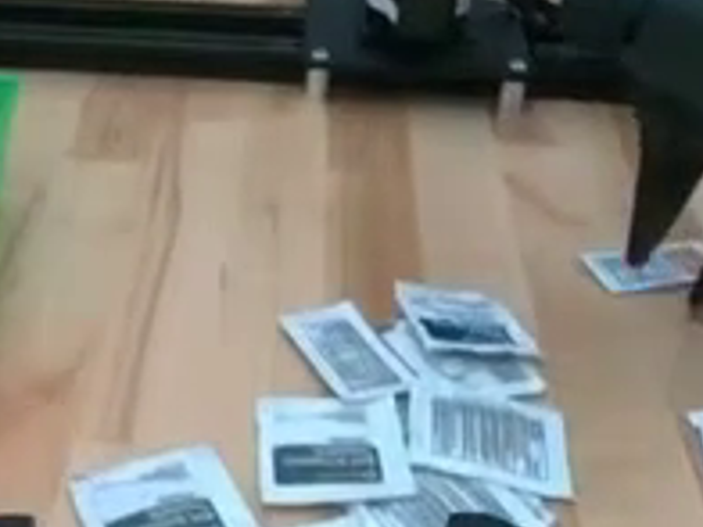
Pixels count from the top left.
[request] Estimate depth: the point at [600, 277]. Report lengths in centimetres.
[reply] 53.0 centimetres
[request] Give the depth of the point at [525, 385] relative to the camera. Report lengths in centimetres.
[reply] 45.7 centimetres
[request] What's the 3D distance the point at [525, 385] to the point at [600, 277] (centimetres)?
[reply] 9.2 centimetres
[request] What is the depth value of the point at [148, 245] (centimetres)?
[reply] 51.9 centimetres
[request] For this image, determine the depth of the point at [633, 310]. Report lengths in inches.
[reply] 20.2 inches
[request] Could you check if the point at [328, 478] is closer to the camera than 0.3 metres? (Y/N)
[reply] N
